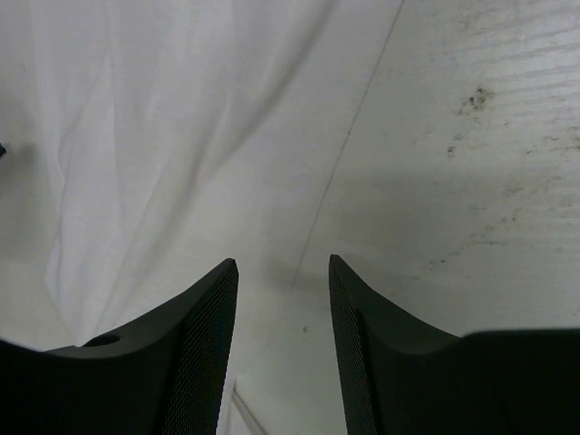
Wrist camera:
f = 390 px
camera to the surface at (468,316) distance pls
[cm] 13.8 cm
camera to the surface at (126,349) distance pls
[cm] 6.8 cm
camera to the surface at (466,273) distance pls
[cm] 13.7 cm
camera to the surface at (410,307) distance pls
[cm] 14.9 cm
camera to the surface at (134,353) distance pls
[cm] 6.2 cm
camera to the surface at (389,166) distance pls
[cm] 14.4 cm
